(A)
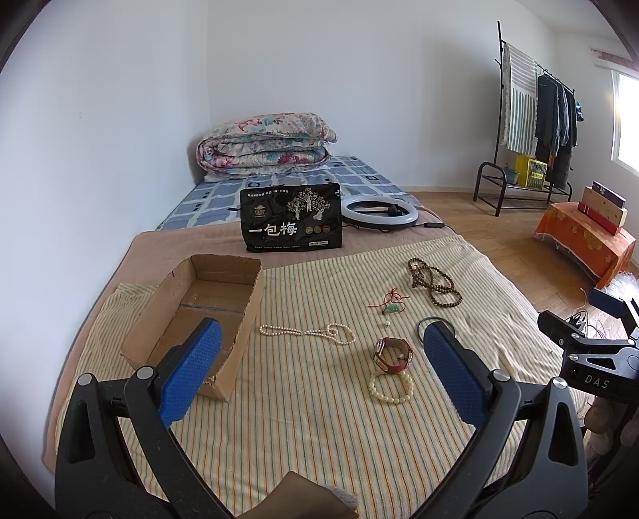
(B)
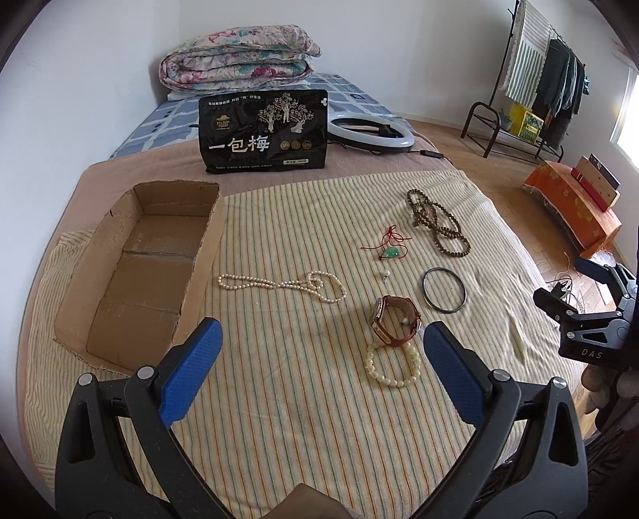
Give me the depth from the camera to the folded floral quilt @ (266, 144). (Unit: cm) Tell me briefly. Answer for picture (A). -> The camera is 117.0cm from the folded floral quilt @ (266, 144).
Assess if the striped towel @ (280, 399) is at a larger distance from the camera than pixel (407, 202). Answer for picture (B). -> Nope.
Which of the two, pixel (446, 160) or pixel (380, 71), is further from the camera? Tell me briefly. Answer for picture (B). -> That's pixel (380, 71).
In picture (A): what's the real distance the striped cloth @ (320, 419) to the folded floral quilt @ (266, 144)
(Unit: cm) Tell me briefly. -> 122.6cm
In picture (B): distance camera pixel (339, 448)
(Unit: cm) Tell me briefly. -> Close to 17.4cm.
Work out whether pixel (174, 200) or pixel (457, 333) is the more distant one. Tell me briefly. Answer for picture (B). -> Farther: pixel (174, 200)
